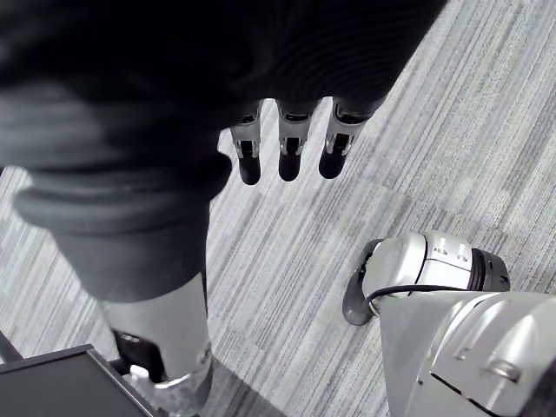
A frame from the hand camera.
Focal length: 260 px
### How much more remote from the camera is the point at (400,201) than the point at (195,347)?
46.1 cm

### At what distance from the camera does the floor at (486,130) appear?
51.4 cm

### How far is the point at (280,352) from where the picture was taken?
60.4 cm

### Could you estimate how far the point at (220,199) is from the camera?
71.0 cm

